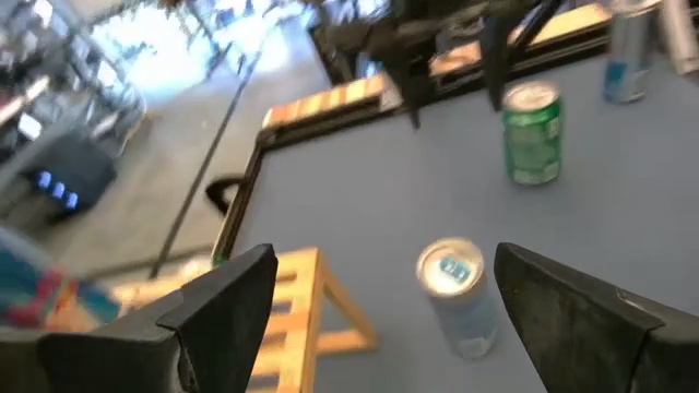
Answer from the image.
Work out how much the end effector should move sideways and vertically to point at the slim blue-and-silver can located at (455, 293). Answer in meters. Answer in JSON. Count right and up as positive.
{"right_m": 0.069, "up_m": -0.105}
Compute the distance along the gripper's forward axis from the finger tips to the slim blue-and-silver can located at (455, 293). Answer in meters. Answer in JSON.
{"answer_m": 0.135}
